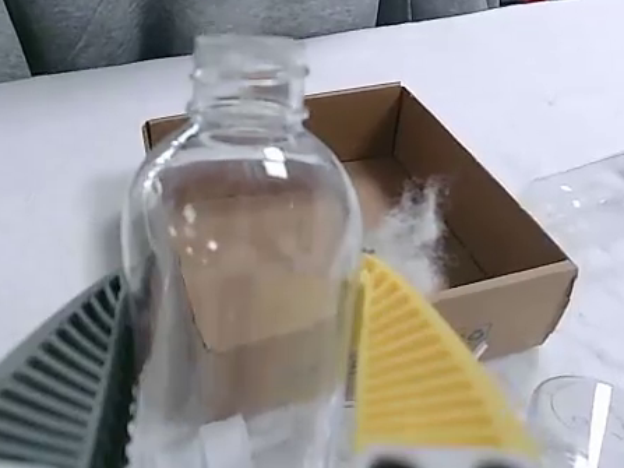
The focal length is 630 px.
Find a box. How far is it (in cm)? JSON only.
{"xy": [376, 144], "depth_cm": 39.9}
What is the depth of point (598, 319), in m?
0.305
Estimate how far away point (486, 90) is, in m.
0.459
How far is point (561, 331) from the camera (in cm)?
30.0
